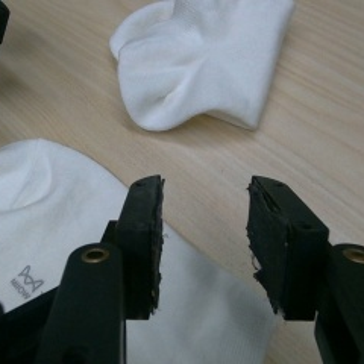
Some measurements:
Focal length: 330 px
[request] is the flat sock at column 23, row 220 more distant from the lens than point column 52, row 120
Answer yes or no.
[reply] No.
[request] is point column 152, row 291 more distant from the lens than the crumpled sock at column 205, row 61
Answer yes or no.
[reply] No.
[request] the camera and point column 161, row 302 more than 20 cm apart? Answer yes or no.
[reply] No.
